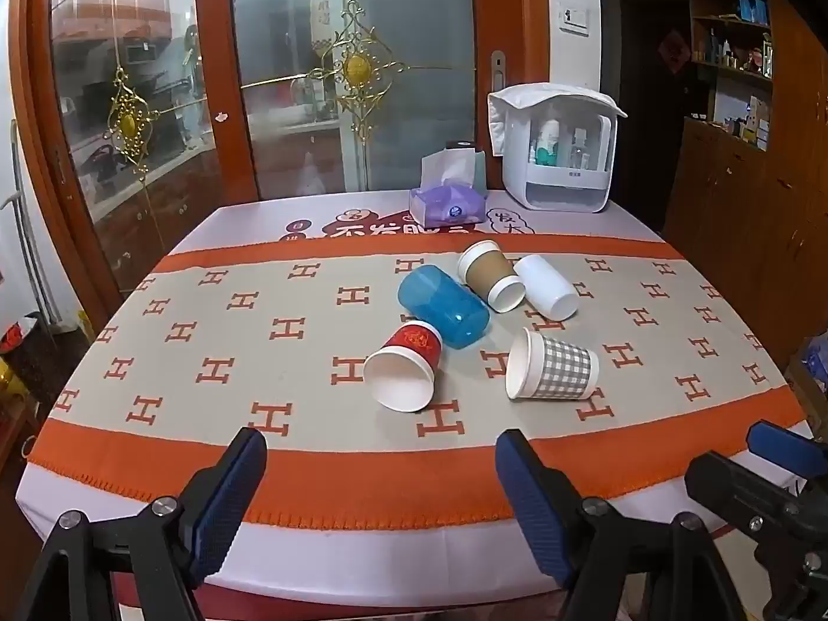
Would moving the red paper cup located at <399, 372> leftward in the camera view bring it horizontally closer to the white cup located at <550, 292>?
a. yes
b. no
b. no
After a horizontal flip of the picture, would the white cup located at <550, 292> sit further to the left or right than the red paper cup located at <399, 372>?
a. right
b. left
b. left
